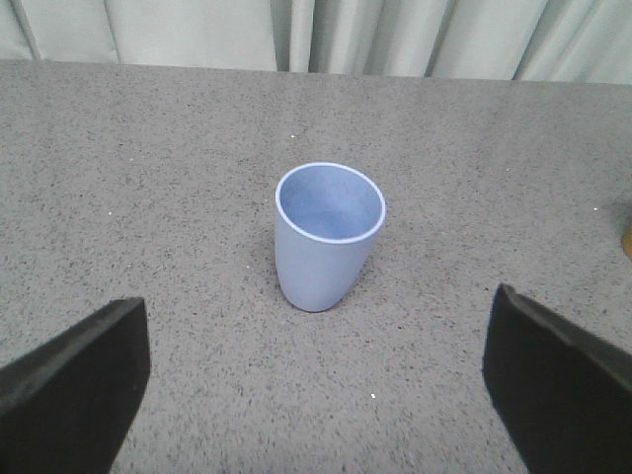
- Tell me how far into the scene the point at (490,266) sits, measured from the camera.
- 0.460 meters
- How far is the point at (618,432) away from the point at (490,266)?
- 0.407 meters
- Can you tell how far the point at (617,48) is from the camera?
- 0.741 meters
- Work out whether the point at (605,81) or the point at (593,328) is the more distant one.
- the point at (605,81)
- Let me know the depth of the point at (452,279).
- 0.442 meters
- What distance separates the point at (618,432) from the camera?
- 0.071 meters
